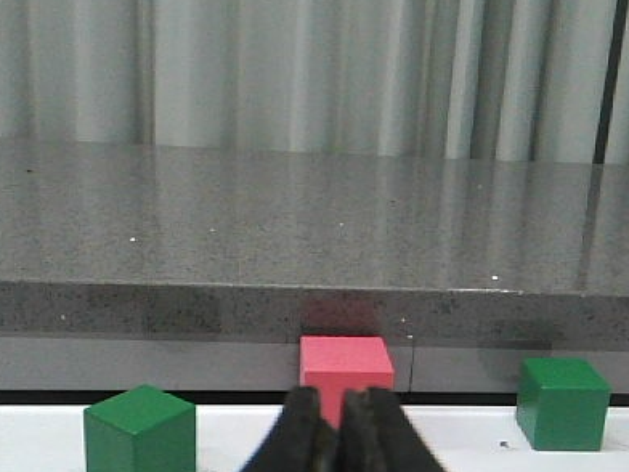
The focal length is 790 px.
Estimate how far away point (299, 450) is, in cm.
9.8
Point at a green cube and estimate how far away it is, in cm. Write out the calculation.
Pixel: (140, 432)
Edge pixels: (85, 446), (194, 446)
Apparent span = 194 - 85 = 109 px
Actual span ~ 6.4 cm
Distance from the camera = focal length * actual span / apparent span = 790 * 6.4 / 109 = 46.4 cm
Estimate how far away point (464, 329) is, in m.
0.59
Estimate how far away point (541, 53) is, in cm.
118.9
